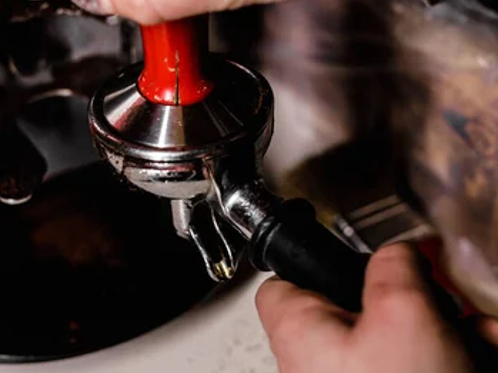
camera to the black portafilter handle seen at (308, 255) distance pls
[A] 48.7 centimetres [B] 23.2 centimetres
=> A
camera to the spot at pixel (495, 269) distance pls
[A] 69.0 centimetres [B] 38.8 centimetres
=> A
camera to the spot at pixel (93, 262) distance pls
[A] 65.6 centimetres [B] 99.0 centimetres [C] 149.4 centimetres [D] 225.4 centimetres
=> A
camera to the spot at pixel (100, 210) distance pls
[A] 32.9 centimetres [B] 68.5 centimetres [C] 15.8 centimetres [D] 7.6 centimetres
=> B
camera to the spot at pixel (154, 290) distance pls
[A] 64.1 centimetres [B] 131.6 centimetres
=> A
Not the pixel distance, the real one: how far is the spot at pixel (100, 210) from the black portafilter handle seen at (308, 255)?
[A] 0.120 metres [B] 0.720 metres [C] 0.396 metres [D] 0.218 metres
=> D
